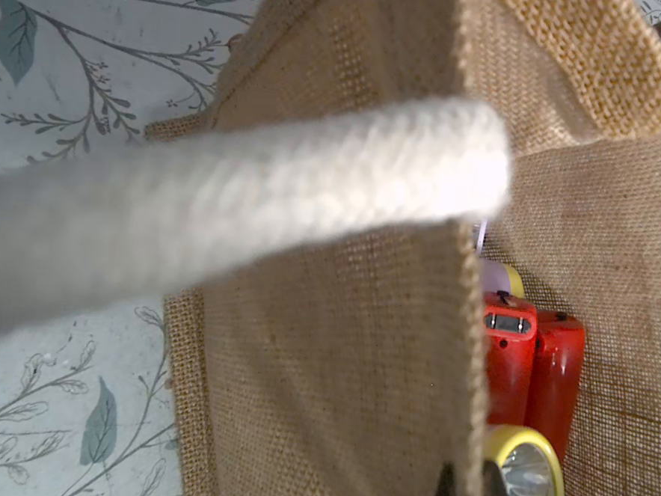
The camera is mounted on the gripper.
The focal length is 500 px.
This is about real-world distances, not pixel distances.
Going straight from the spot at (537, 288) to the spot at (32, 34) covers 11 inches.
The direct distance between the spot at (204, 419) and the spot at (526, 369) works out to 6 inches.
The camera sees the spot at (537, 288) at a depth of 11 inches.
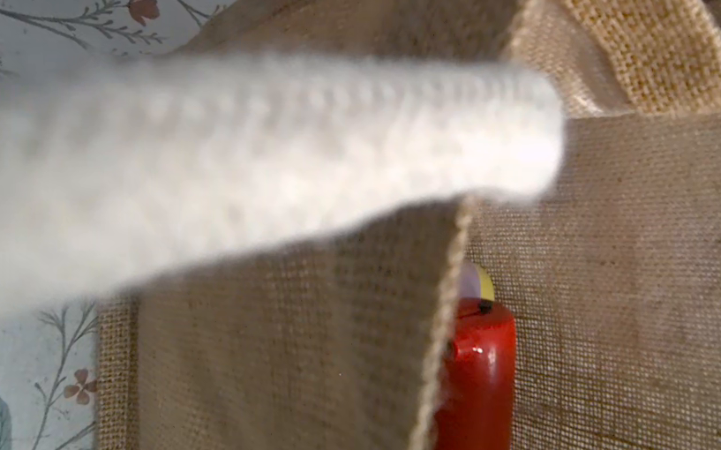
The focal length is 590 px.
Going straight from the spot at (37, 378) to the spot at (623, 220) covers 10 inches.
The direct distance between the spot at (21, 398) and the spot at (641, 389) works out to 10 inches.
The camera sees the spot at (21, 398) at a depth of 11 inches.
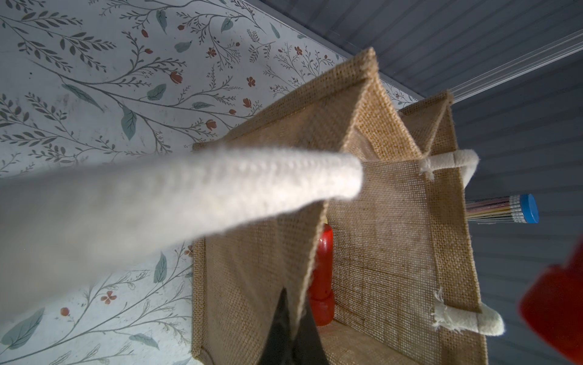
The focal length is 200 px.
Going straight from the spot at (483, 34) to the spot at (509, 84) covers 8 inches.
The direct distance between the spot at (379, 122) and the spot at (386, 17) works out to 20 inches.
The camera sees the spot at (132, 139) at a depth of 10 inches.
